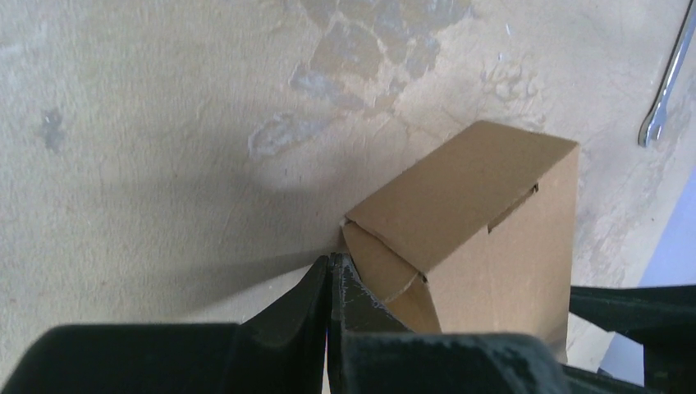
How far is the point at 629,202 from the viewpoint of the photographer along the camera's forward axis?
358 mm

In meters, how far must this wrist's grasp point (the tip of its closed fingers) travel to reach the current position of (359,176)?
0.036

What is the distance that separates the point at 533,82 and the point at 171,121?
0.186m

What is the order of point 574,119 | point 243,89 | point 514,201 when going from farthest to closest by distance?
point 574,119
point 514,201
point 243,89

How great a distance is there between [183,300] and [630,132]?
0.357 m

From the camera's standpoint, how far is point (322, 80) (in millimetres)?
127

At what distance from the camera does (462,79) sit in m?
0.166

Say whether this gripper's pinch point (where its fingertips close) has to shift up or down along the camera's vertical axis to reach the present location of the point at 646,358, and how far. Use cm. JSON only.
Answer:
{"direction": "down", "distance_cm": 7.7}

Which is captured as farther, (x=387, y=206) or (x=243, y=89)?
(x=387, y=206)

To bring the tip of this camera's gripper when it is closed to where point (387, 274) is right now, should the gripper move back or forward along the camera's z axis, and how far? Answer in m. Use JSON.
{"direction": "back", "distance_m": 0.021}

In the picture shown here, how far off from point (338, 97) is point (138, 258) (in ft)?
0.290

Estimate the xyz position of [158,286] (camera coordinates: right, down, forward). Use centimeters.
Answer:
(-6.7, 3.0, 12.1)

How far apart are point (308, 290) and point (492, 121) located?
12.9 cm

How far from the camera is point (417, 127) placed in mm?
161

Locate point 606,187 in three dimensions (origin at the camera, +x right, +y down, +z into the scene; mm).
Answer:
(225, -11, 311)

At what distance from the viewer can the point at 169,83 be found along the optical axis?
3.99 inches

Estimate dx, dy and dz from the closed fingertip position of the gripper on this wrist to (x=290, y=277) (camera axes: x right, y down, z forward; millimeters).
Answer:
(-19, 9, 2)

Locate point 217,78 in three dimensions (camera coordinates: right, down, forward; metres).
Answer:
(-0.042, -0.038, 0.108)

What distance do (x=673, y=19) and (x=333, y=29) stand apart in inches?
11.79

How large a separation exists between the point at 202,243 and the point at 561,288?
17.5cm

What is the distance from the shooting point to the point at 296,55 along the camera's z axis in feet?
0.390

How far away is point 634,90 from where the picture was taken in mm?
273

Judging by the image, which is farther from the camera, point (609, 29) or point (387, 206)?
point (609, 29)

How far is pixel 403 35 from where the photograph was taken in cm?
13.9

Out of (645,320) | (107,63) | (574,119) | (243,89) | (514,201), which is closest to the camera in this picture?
(107,63)

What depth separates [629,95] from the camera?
0.893ft
